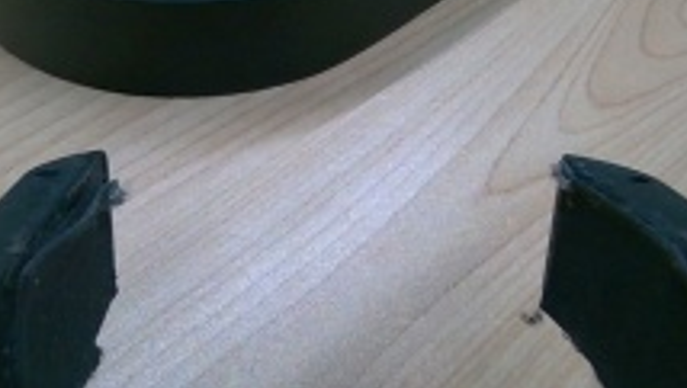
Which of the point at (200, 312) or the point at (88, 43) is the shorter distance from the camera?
The point at (200, 312) is in front.
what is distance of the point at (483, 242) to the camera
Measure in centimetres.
I'd say 16.1 centimeters.
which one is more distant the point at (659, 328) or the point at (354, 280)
That would be the point at (354, 280).
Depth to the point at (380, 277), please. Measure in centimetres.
Estimated at 15.3 centimeters.
